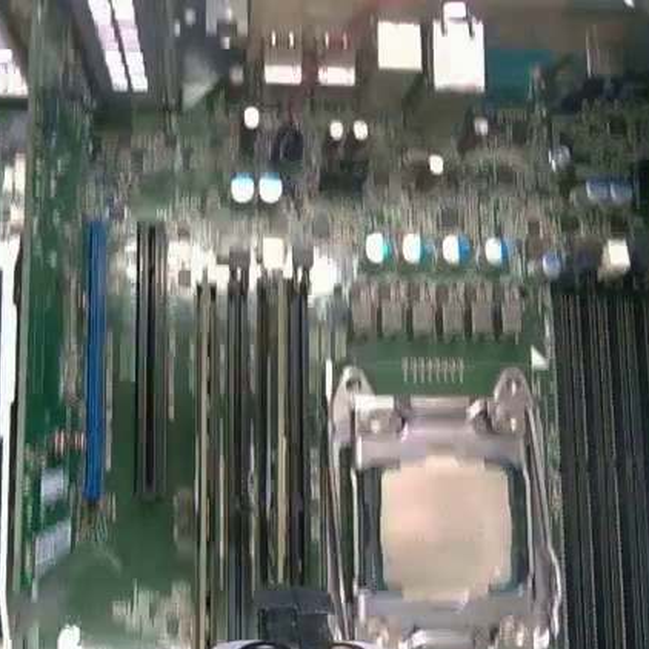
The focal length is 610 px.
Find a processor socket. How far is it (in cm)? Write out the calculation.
Position in the image: (446, 525)
Edges: (331, 517), (552, 521)
Size in the image = √((552 - 331)² + (521 - 517)²) = 221 px
Actual size ≈ 7.4 cm
Distance from the camera = focal length × actual size / size in the image = 610 × 7.4 / 221 = 20.4 cm
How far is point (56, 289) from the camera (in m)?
0.154
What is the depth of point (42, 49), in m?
0.140
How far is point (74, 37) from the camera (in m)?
0.168
